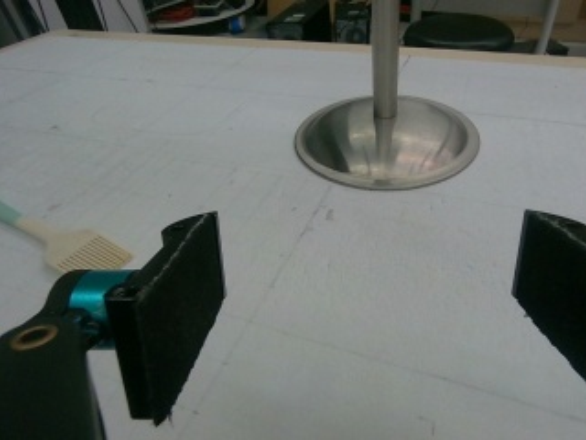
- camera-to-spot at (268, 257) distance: 23 cm.
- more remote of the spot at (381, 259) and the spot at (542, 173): The spot at (542, 173).
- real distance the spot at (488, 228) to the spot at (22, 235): 30 cm.
